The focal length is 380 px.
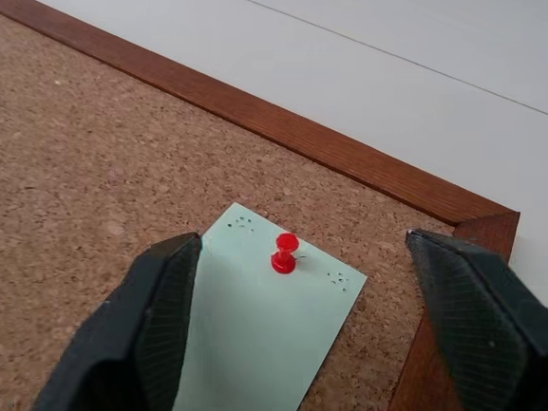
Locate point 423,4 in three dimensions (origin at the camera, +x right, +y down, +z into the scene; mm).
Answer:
(101, -137, 255)

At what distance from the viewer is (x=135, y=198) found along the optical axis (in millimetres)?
127

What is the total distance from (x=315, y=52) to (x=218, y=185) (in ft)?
0.385

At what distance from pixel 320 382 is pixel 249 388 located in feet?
0.062

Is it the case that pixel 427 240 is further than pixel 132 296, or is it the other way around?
pixel 427 240

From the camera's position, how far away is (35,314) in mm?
101

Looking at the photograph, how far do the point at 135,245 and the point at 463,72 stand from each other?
19.6 cm

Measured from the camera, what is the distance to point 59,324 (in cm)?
10.0

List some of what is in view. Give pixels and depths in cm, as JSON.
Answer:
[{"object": "green note", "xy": [258, 337], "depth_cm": 10.2}, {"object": "red pushpin", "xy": [284, 252], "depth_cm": 10.8}]

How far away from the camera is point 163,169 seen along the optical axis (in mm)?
136

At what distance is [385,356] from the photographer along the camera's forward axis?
10.3cm

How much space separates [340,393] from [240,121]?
104 mm

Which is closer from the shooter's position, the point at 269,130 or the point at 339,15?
the point at 269,130

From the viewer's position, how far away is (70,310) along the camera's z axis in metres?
0.103

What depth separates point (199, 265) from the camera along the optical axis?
11.4cm

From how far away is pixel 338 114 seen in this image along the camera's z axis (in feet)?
0.586

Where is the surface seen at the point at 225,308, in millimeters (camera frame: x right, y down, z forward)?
(-14, 29, 106)
